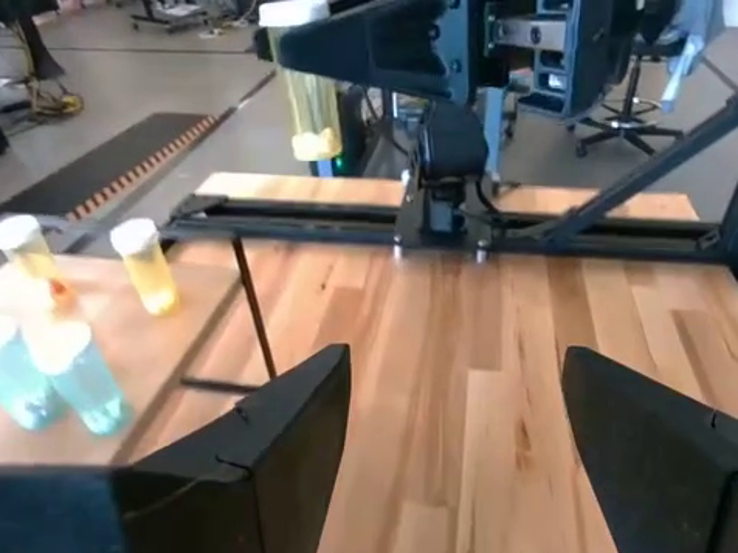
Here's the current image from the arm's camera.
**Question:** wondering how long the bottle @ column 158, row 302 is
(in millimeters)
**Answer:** 65 millimeters

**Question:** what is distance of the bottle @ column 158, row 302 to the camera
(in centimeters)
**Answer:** 34.9 centimeters

